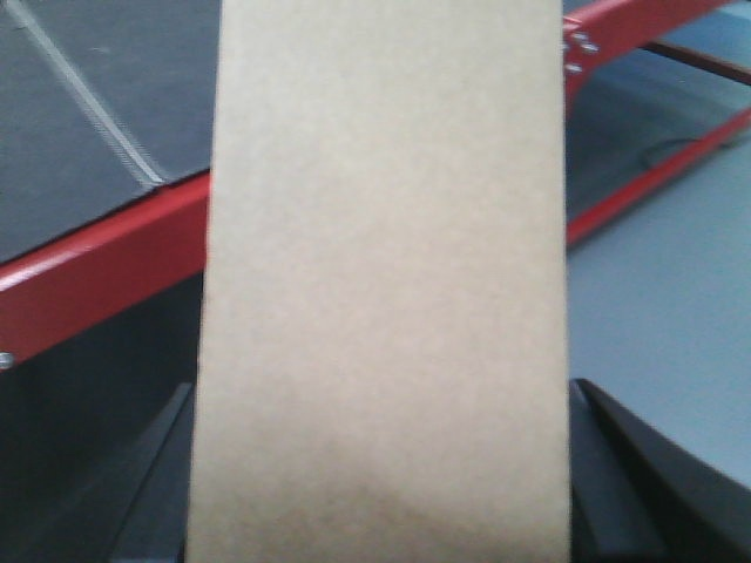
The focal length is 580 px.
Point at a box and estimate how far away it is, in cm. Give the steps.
Pixel: (381, 235)
Endpoints: (205, 281), (565, 281)
Span in the image = 565 - 205 = 360 px
Physical span: about 5.1 cm
Depth = focal length * physical span / span in the image = 580 * 5.1 / 360 = 8.2 cm
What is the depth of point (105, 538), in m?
0.066
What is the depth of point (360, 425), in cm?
7.9
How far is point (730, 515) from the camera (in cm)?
6.2
